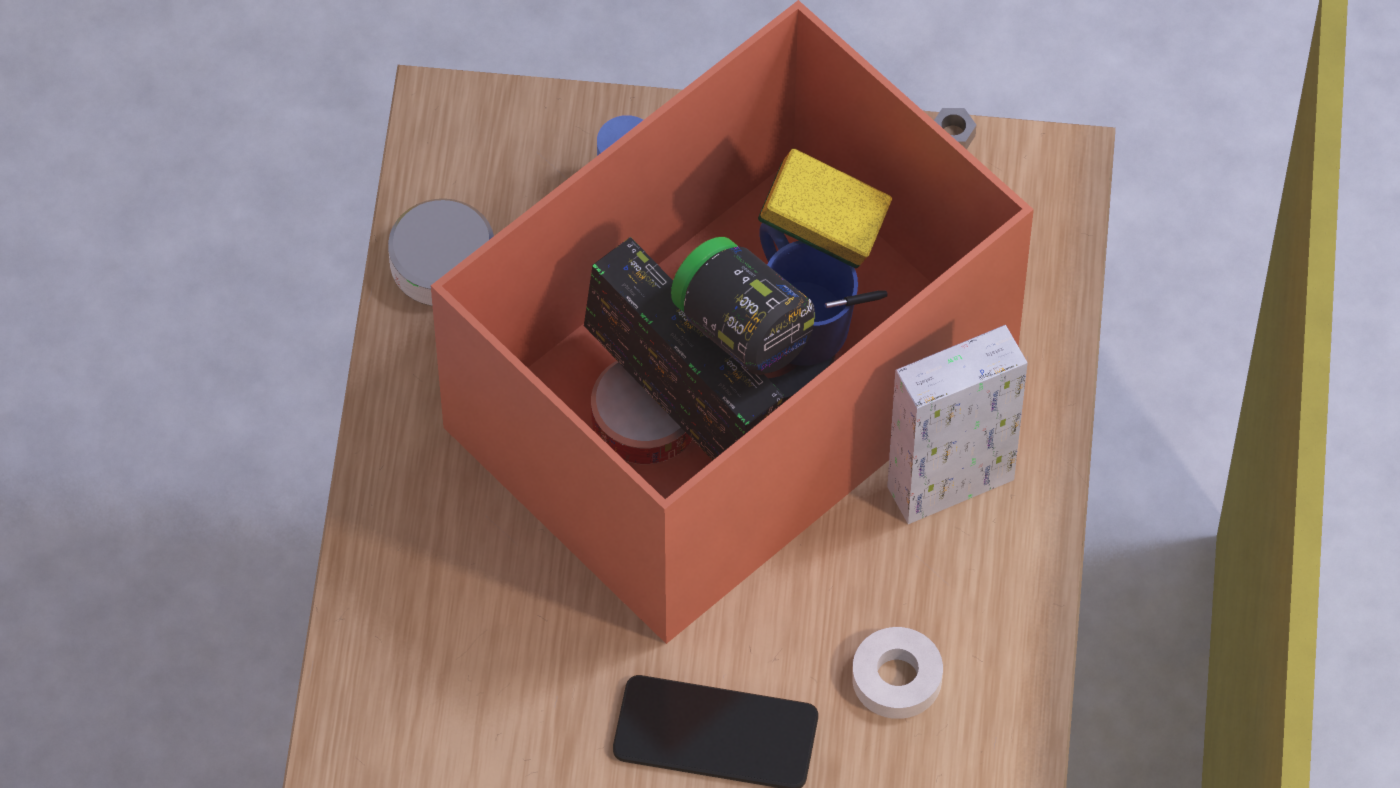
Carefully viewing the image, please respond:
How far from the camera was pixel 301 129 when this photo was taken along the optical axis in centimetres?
495.5

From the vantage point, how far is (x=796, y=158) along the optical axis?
12.840 ft

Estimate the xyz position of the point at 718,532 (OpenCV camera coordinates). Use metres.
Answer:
(0.014, 0.105, 3.806)

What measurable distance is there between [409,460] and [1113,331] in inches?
42.58

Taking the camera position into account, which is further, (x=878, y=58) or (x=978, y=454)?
(x=878, y=58)

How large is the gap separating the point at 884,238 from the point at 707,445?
10.29 inches

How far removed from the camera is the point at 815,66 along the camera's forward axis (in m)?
3.96

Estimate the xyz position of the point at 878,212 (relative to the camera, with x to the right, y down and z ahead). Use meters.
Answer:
(0.139, -0.141, 3.918)

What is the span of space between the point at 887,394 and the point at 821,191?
0.17m

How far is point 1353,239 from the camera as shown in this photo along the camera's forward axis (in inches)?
192.64

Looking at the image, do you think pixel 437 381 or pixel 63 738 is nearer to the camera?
pixel 437 381

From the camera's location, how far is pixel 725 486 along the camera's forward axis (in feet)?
12.31

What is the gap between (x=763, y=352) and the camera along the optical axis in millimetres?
3794

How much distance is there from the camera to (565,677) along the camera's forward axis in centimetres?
387.4

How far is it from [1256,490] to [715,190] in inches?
20.97

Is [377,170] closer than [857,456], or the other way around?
[857,456]

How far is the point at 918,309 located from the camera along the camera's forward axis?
3.79 m
